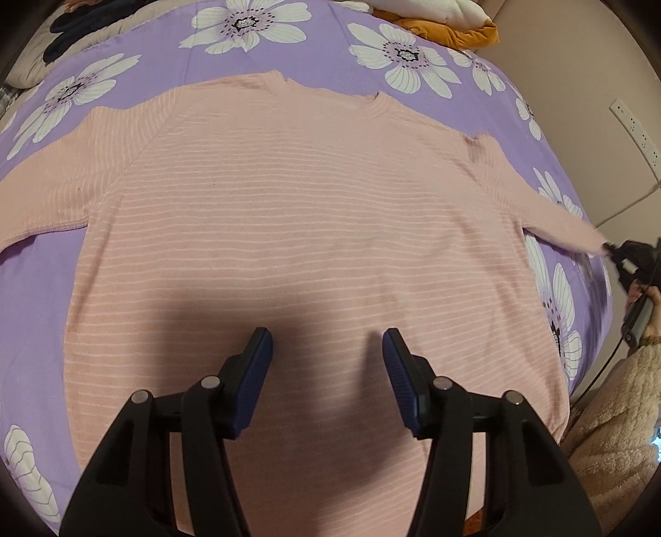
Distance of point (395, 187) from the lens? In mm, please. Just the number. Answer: 183
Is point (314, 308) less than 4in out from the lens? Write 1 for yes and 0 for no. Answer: 0
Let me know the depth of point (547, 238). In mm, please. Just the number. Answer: 244
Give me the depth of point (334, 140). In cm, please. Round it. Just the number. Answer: 19
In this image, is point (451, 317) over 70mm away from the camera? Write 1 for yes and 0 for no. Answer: 1
